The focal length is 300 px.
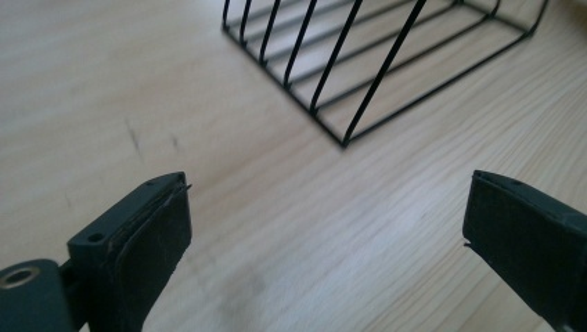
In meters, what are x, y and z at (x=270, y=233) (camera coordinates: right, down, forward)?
(-0.012, 0.034, 0.151)

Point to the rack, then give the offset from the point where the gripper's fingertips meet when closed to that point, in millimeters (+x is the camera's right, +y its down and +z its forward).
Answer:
[360,62], offset (40, -84, 109)

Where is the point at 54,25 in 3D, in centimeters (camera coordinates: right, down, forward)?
(-21.6, -12.7, 26.9)

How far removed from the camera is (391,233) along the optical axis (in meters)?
0.148

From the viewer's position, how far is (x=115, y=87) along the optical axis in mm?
218

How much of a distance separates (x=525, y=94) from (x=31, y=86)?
0.351 meters

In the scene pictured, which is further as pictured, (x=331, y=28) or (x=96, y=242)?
(x=331, y=28)

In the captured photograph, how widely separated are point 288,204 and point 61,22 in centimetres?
28.1

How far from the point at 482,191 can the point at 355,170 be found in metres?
0.088

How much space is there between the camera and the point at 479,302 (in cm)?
12.8

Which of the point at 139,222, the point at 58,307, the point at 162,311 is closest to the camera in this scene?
the point at 58,307

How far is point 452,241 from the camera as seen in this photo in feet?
0.474

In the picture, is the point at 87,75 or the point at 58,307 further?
the point at 87,75

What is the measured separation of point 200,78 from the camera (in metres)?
0.220

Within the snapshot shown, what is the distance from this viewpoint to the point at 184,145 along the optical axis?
0.185m

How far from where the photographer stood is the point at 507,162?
6.64 inches

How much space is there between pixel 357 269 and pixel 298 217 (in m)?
0.038

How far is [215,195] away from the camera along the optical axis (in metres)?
0.164
